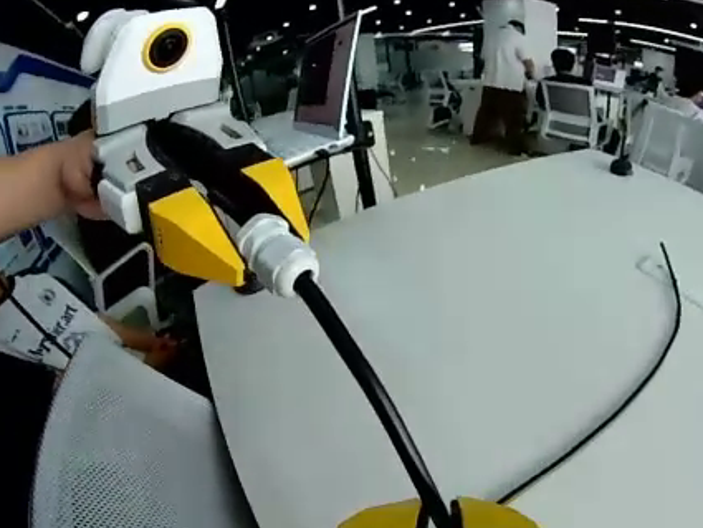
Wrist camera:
farther of the gland at (278, 262) and pixel (389, 55): Pixel (389, 55)
farther of pixel (399, 403) and pixel (530, 207): Pixel (530, 207)
farther of pixel (222, 485) and pixel (172, 199): Pixel (222, 485)
farther of pixel (649, 500) and pixel (344, 373): Pixel (344, 373)
straight-line distance pixel (222, 485) to pixel (344, 373): 0.174 m
estimated 3D distance, pixel (530, 207) to the gland at (278, 262): 0.603 m
